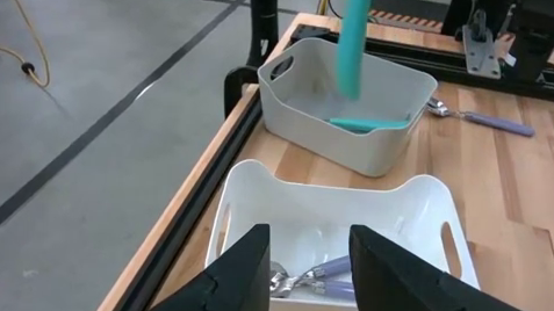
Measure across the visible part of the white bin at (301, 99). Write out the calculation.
Real span: about 20.1 cm
Opposite edges: (263, 65), (412, 131)
Span in the image = sqrt((412 - 263)^2 + (131 - 65)^2) = 163 px
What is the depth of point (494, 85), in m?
0.59
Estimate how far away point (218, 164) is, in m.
0.44
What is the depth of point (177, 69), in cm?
220.9
